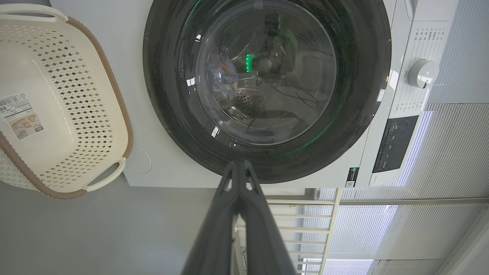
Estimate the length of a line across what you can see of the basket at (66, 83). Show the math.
Physical size ≈ 29.8 cm
Edge pixels: (66, 16), (66, 198)
Size in the image = 198 − 16 = 182 px
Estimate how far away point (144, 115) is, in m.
0.442
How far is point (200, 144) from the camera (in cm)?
41.6
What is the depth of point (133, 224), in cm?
60.7
